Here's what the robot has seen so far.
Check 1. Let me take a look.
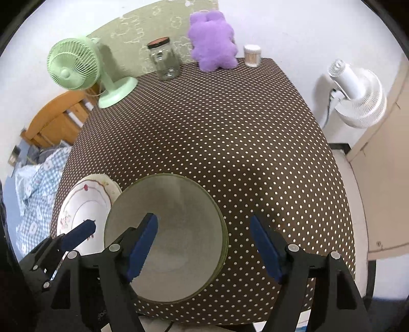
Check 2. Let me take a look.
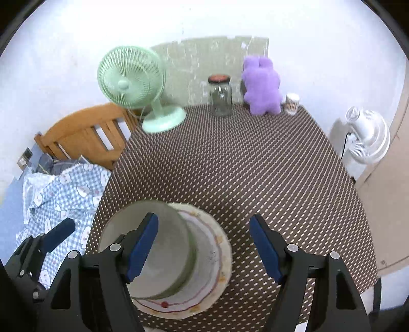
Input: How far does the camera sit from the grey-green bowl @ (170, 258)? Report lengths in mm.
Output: 144
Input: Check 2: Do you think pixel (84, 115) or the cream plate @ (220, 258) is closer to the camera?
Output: cream plate @ (220, 258)
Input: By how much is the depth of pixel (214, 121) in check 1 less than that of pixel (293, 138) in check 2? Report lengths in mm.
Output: 107
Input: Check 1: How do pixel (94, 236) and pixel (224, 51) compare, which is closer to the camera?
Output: pixel (94, 236)
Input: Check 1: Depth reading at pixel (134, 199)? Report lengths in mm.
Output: 154
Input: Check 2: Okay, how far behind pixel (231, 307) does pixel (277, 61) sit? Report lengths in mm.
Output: 241
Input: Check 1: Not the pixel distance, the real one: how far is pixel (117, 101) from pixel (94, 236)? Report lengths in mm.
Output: 430
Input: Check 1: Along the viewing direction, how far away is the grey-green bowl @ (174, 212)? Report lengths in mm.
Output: 140
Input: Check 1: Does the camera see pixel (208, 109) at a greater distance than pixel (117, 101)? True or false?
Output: false
